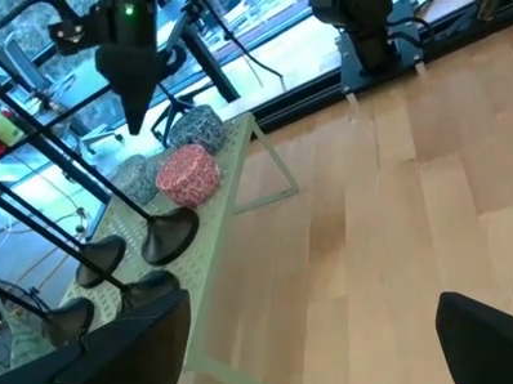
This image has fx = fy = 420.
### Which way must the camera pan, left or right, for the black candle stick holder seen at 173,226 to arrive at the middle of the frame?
Left.

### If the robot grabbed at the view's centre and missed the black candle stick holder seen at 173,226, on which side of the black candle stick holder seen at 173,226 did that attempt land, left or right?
Right.

